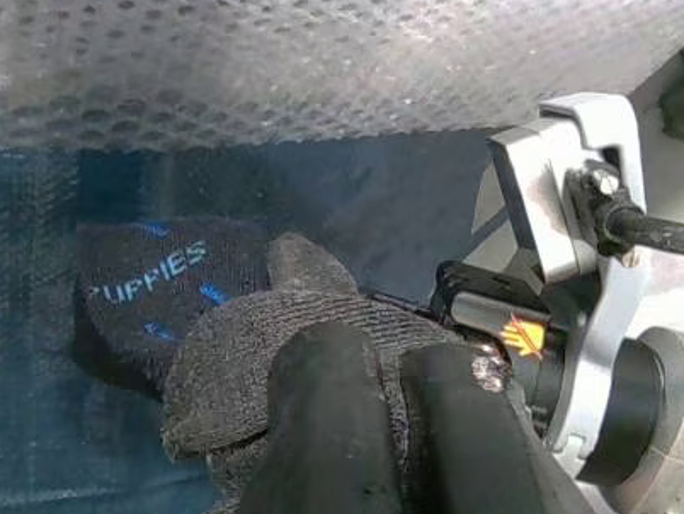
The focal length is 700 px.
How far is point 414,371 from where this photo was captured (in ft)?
0.281

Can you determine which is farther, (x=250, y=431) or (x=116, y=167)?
(x=116, y=167)

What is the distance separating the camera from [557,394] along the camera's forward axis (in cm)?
18.1

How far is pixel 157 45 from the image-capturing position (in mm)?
203

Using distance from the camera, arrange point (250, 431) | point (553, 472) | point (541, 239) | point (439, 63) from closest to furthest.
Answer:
point (553, 472) < point (250, 431) < point (541, 239) < point (439, 63)

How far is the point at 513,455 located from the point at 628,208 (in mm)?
99

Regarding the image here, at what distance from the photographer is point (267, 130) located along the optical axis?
0.864 ft

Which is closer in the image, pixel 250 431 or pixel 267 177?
pixel 250 431

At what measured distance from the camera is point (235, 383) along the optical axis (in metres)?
0.122

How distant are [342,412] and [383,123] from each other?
23.7 centimetres

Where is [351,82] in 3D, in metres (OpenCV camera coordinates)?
(0.003, -0.064, 0.259)

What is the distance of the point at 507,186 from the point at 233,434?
9.2cm

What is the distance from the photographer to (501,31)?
10.62 inches

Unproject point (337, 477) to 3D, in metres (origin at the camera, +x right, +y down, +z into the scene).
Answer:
(0.000, 0.021, 0.063)

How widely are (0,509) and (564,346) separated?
274mm

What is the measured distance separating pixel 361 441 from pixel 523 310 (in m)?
0.118

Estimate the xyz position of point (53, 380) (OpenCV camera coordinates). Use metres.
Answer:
(-0.120, 0.051, 0.281)

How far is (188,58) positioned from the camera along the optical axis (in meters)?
0.213

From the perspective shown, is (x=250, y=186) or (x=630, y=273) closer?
(x=630, y=273)

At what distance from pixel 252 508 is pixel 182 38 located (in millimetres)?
168

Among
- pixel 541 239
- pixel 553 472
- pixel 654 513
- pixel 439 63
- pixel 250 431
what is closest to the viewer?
pixel 553 472

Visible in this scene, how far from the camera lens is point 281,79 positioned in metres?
0.240

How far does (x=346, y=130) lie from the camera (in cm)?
28.8
